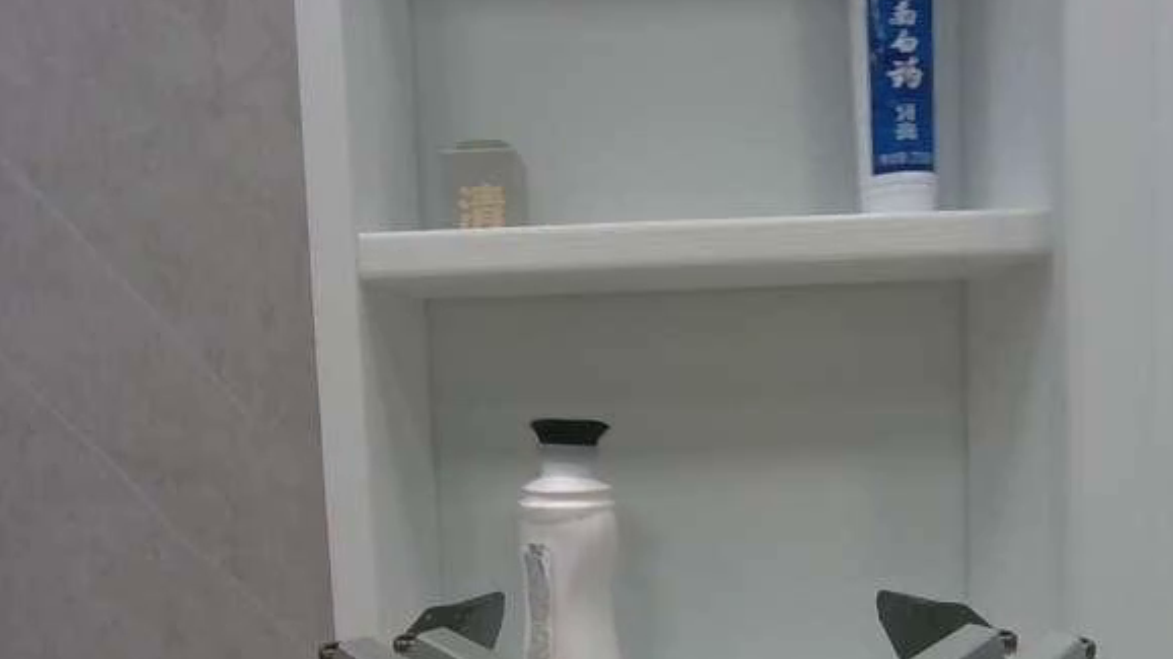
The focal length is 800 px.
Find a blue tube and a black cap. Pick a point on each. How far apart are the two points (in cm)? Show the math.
Blue tube: pixel (895, 59), depth ≈ 34.0 cm
Black cap: pixel (571, 432), depth ≈ 33.1 cm
Gap across the image ≈ 21.1 cm
Depth gap = 34.0 - 33.1 = 0.9 cm
Distance = √(gap across the image² + depth gap²) = √(21.1² + 0.9²) = 21.1 cm
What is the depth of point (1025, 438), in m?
0.331
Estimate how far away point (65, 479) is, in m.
0.412
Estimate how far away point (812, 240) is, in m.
0.303
